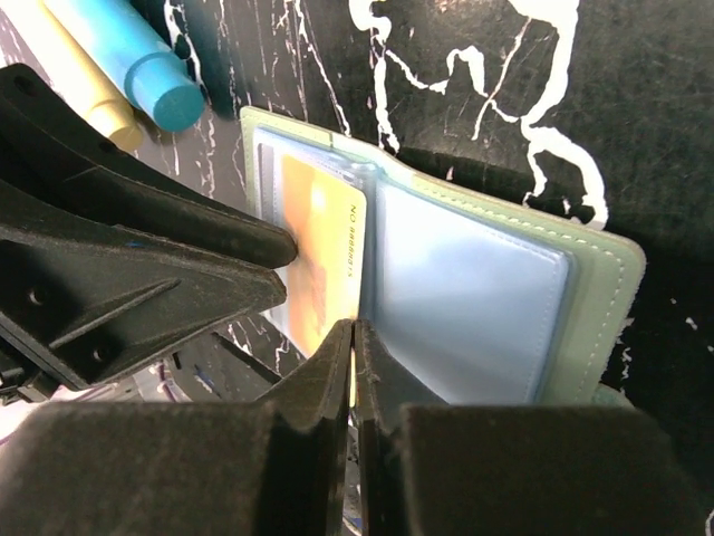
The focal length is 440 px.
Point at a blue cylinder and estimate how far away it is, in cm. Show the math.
Pixel: (135, 58)
Edge pixels: (106, 73), (153, 31)
Apparent span = √((153 − 106)² + (73 − 31)²) = 63 px
Actual span ≈ 2.9 cm
Depth = focal length × actual span / apparent span = 440 × 2.9 / 63 = 20.3 cm
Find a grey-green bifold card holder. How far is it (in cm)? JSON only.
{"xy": [499, 298], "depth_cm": 11.2}
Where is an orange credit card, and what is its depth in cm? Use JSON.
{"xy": [326, 211], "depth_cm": 15.3}
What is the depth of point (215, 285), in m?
0.15
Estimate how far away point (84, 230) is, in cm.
13.5
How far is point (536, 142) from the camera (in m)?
0.10
